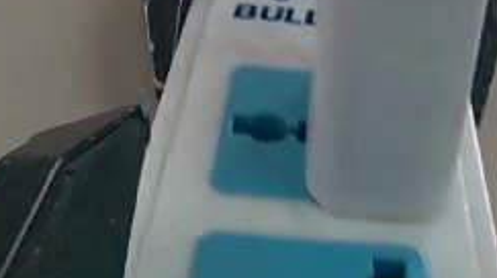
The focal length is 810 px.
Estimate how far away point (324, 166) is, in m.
0.121
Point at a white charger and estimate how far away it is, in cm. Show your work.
Position in the image: (399, 21)
Edges: (317, 27), (478, 35)
Span in the image = √((478 − 317)² + (35 − 27)²) = 161 px
Physical span ≈ 2.2 cm
Depth = focal length × physical span / span in the image = 810 × 2.2 / 161 = 11.1 cm
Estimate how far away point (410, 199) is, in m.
0.122
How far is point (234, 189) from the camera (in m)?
0.125
